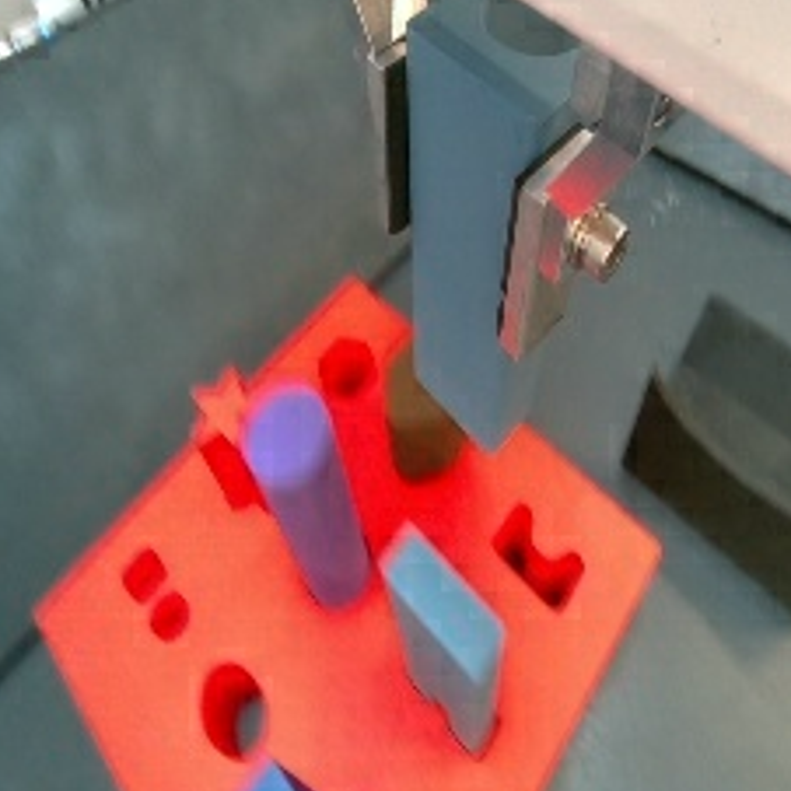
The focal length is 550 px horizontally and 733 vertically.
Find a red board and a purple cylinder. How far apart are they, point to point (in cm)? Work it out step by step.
Red board: pixel (169, 673), depth: about 26.4 cm
Purple cylinder: pixel (302, 481), depth: about 19.6 cm
Gap in the image plane: about 11.4 cm
Depth gap = 26.4 - 19.6 = 6.8 cm
Straight-line distance = sqrt(gap in the image plane^2 + depth gap^2) = sqrt(11.4^2 + 6.8^2) = 13.3 cm
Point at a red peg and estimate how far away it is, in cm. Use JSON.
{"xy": [222, 404], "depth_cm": 27.1}
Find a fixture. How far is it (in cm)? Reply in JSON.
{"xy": [747, 446], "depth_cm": 34.8}
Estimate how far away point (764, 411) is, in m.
0.355
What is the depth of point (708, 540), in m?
0.329
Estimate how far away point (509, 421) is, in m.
0.185
